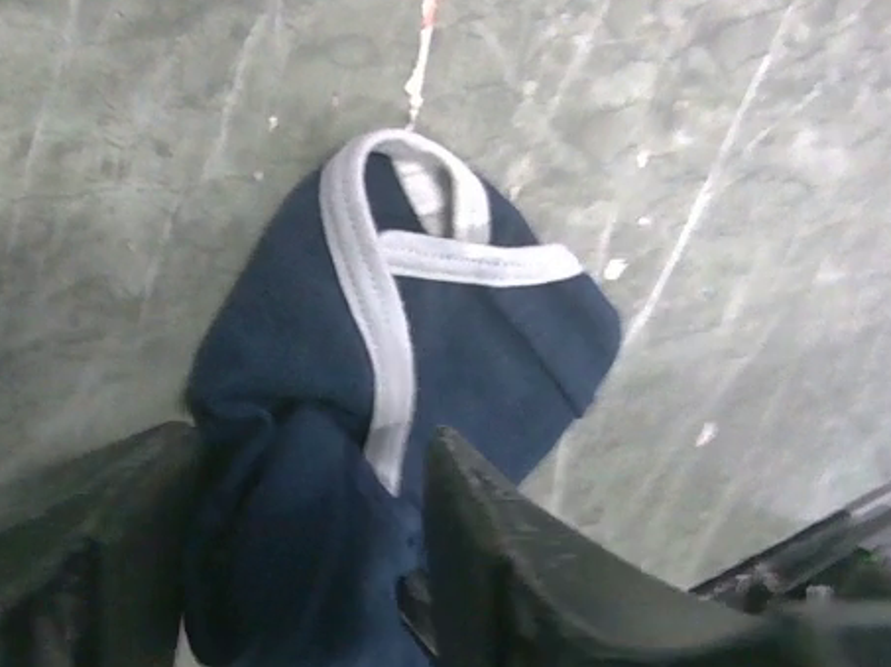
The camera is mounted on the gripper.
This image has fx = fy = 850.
Operator: How far does the cloth at pixel (408, 323) sit to either side of the jaws (centimeters)? Round it.
Robot: 2 centimetres to the right
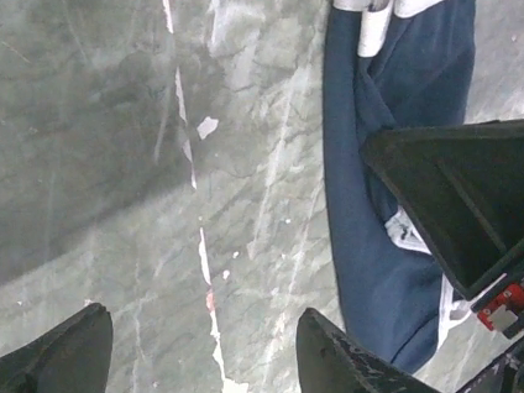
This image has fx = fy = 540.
Operator: How far does the cloth at pixel (393, 90) sit to either side of the jaws (centimeters)? Round it.
Robot: 8 centimetres to the right
